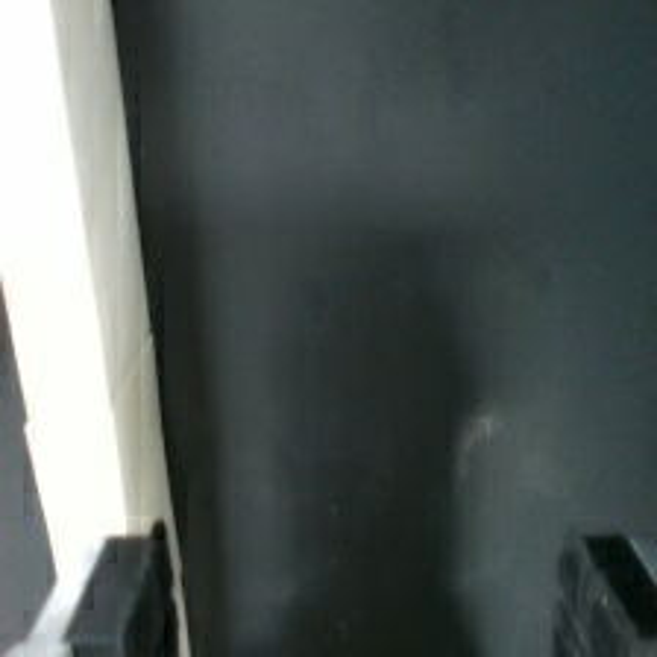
The white strip at 74,294 is how far from the camera? No need to be exact. Tell me briefly. Answer: The depth is 11 cm.
Distance of pixel 485,371 from the lens? No need to be exact. Tell me briefly. Answer: 15 cm.
What distance is pixel 635,312 from the camera at? No need to be exact. Tell me briefly. Answer: Depth: 14 cm.
How far is pixel 620,441 from where the picture was taken? No need to be exact. Tell me briefly. Answer: 15 cm.
What's the depth of pixel 635,444 in this frame? No need to be exact. Tell me briefly. Answer: 15 cm.
What's the z-distance of pixel 65,432 from the camera? No need to be exact. Tell me briefly. Answer: Depth: 12 cm.
